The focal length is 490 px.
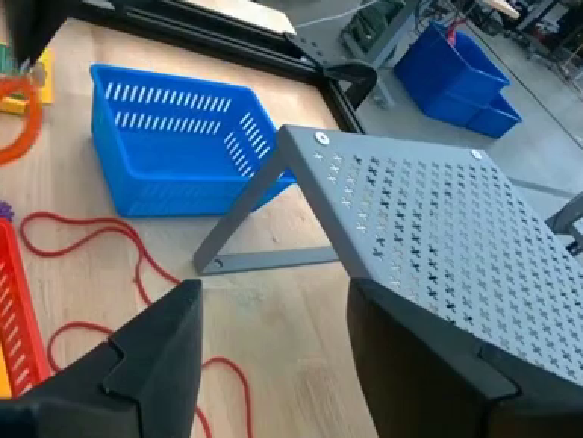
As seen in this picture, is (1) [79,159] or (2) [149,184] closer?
(2) [149,184]

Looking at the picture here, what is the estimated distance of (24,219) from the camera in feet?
0.978

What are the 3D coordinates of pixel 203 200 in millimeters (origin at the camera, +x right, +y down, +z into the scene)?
(-67, -14, 364)

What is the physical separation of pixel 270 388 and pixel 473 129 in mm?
3486

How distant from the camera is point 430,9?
3208mm

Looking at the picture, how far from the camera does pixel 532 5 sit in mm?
4753

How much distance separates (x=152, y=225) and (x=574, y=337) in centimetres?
27.7

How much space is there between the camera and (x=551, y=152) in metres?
3.918

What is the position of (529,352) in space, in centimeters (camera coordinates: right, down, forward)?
(11.7, 6.7, 26.2)

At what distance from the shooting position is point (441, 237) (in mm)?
289

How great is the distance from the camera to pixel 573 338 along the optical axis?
295 mm

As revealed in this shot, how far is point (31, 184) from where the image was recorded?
0.318 meters

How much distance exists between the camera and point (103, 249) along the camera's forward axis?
0.319 meters

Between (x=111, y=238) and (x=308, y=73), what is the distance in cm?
39.9

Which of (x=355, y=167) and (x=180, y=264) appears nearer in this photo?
(x=355, y=167)

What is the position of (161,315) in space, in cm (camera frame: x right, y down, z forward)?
(-2.2, 1.7, 8.1)

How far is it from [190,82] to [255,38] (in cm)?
24.9

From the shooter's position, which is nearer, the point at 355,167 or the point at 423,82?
the point at 355,167

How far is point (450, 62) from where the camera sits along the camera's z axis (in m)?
3.117

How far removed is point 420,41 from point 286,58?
9.672 feet

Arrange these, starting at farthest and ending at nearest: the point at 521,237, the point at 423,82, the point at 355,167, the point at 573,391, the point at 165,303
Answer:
1. the point at 423,82
2. the point at 521,237
3. the point at 355,167
4. the point at 165,303
5. the point at 573,391

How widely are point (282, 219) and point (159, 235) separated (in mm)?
128

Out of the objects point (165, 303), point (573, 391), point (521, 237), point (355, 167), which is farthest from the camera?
point (521, 237)
